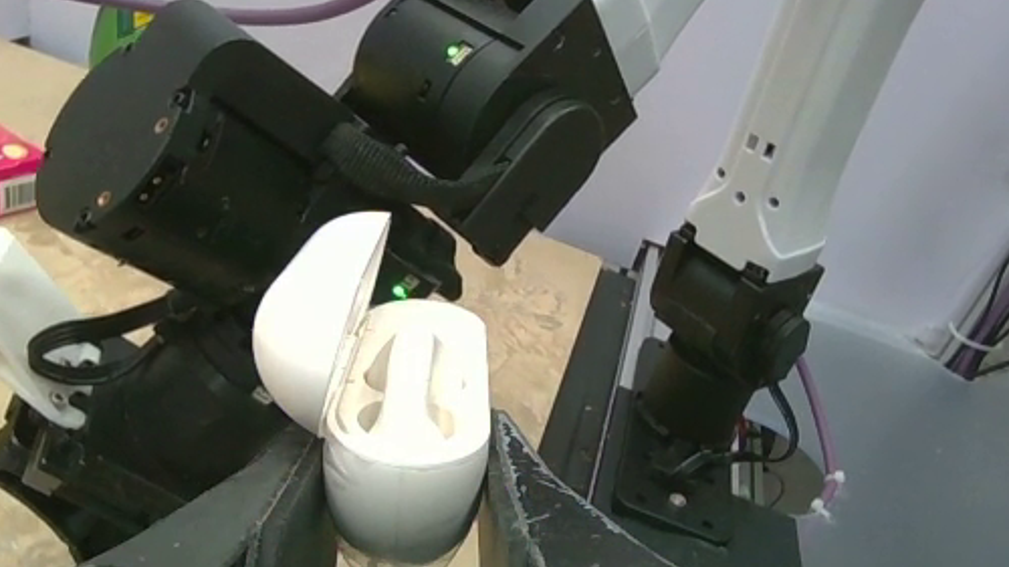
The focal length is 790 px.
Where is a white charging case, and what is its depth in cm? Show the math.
Location: (388, 380)
Edges: (314, 237), (465, 534)
Apparent size = sqrt((465 - 314)^2 + (534 - 237)^2) = 333 px
Physical size ≈ 5.4 cm
Distance = focal length * physical size / apparent size = 790 * 5.4 / 333 = 12.8 cm
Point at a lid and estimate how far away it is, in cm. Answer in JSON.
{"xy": [311, 309], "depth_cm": 11.4}
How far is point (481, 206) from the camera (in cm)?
22.6
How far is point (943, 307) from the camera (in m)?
0.72
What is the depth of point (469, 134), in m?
0.23
